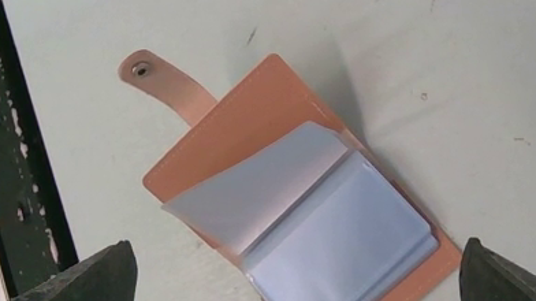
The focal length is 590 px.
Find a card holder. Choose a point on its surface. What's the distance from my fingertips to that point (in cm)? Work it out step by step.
Where the fingertips would meet: at (295, 258), depth ~ 14.9 cm
Card holder: at (270, 181), depth ~ 33.5 cm
Forward = object depth - fingertip depth = 33.5 - 14.9 = 18.6 cm
Right of the fingertips ~ -1.6 cm
Down from the fingertips ~ -2.3 cm
Total distance = sqrt(forward**2 + right**2 + down**2) = sqrt(18.6**2 + (-1.6)**2 + (-2.3)**2) = 18.8 cm
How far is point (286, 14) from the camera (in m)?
0.366
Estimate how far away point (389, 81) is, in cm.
34.1
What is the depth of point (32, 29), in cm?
43.1
